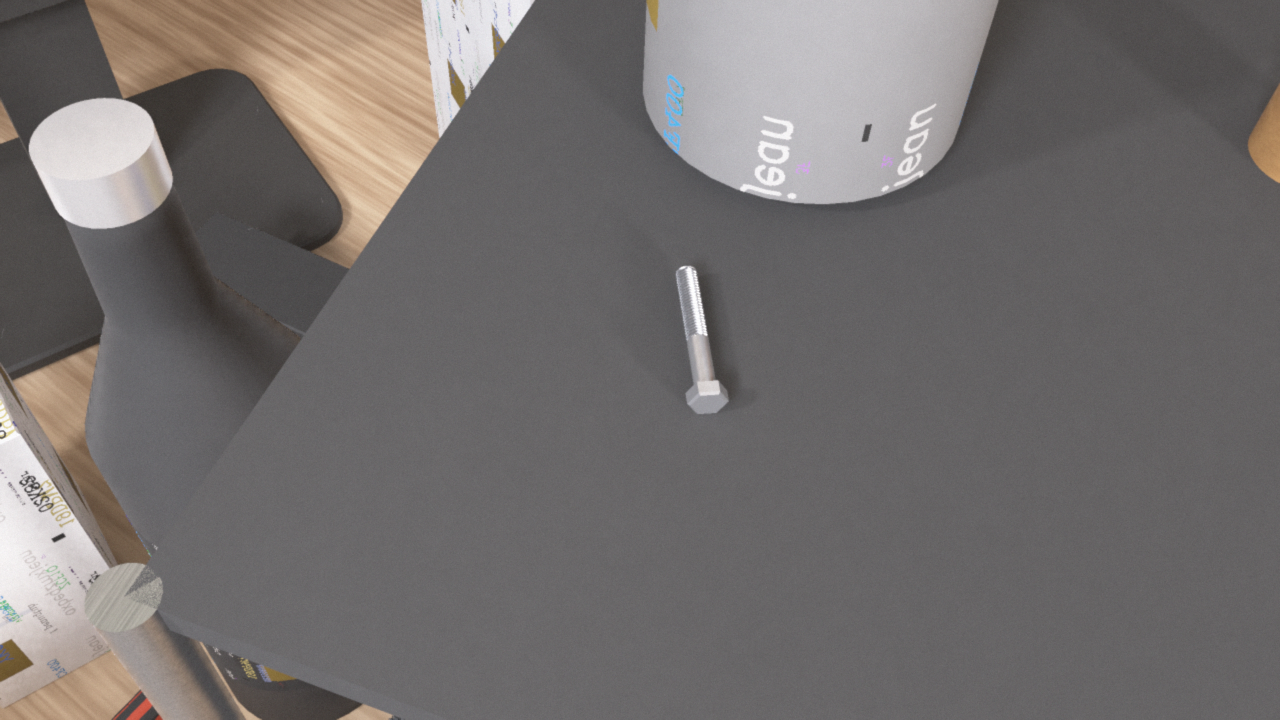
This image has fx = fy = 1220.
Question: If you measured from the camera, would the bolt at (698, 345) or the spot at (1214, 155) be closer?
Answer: The bolt at (698, 345).

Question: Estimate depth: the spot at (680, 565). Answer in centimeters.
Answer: 24.1cm.

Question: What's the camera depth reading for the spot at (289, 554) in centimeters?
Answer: 24.0cm.

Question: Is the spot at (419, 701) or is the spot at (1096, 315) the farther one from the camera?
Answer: The spot at (1096, 315).

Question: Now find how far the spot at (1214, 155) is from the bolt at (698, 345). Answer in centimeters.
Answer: 15.5cm.

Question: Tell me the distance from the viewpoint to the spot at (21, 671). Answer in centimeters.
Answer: 51.3cm.

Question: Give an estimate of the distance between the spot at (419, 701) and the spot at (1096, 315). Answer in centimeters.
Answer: 17.4cm.

